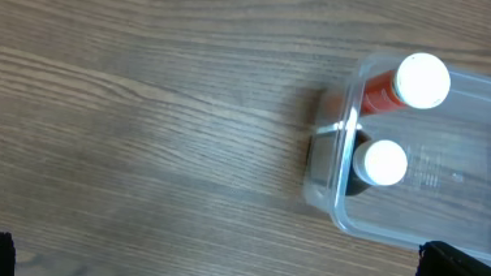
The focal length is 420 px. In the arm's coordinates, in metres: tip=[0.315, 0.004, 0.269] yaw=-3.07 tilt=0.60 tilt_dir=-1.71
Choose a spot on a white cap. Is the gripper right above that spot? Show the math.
White cap: at (422, 76)
Spot straight below the gripper: (167, 187)
Offset right in the picture ≈ 0.148 m
Offset up in the picture ≈ 0.075 m
Picture right, in the arm's axes = (cos(yaw), sin(yaw)) = (cos(-3.07), sin(-3.07)) = (-0.997, -0.072)
Picture up, in the arm's axes = (-sin(yaw), cos(yaw)) = (0.072, -0.997)
Move = offset right × picture right + offset up × picture up = 0.148 × (-0.997, -0.072) + 0.075 × (0.072, -0.997) = (-0.142, -0.085) m
New position = tip + move = (0.315, 0.004) + (-0.142, -0.085) = (0.173, -0.081) m
Length of the move = √((-0.142)² + (-0.085)²) = 0.165 m
Lined up (within 0.02 m)? 0.165 ≥ 0.02, so no
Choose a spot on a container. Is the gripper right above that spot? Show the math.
Container: at (444, 203)
Spot straight below the gripper: (167, 187)
Offset right in the picture ≈ 0.262 m
Offset up in the picture ≈ -0.016 m
Picture right, in the arm's axes = (cos(yaw), sin(yaw)) = (cos(-3.07), sin(-3.07)) = (-0.997, -0.072)
Picture up, in the arm's axes = (-sin(yaw), cos(yaw)) = (0.072, -0.997)
Move = offset right × picture right + offset up × picture up = 0.262 × (-0.997, -0.072) + (-0.016) × (0.072, -0.997) = (-0.262, -0.003) m
New position = tip + move = (0.315, 0.004) + (-0.262, -0.003) = (0.053, 0.001) m
Length of the move = √((-0.262)² + (-0.003)²) = 0.262 m
Lined up (within 0.02 m)? 0.262 ≥ 0.02, so no
